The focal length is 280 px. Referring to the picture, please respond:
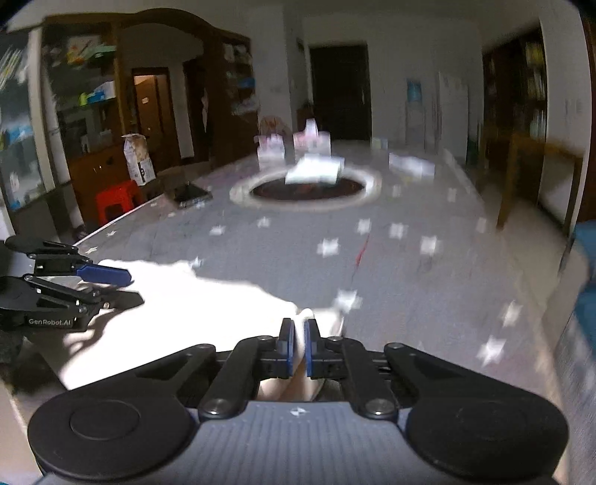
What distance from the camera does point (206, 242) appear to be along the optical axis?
353 millimetres

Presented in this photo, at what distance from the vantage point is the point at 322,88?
4.202 metres

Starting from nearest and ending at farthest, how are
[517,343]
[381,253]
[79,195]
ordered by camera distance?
[517,343] → [381,253] → [79,195]

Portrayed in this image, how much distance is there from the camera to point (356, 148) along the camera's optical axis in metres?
0.910

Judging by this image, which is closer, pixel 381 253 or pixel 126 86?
pixel 381 253

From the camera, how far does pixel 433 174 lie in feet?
1.904

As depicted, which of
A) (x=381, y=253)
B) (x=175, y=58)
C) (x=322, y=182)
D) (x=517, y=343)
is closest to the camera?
(x=517, y=343)

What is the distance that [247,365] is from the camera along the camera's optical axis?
77 millimetres

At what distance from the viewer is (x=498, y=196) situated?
7.812ft

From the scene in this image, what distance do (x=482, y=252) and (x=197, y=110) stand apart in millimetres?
5073

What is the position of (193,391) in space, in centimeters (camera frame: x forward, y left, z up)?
(6.6, 2.9, -3.6)

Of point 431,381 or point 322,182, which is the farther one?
point 322,182

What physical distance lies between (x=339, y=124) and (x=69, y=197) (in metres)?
4.274

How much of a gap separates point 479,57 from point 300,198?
503.1cm

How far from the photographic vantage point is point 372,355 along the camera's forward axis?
0.089 meters

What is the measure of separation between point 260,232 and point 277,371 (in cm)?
28.3

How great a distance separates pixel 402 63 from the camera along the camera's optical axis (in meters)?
3.517

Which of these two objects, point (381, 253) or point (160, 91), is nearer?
point (381, 253)

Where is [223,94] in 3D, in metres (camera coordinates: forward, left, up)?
(3.216, 1.019, 2.245)

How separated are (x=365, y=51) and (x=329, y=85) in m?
0.923

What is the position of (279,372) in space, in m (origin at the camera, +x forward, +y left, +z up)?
(0.092, 0.007, -0.040)

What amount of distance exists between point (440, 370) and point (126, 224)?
545 millimetres

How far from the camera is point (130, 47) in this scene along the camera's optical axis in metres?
2.458
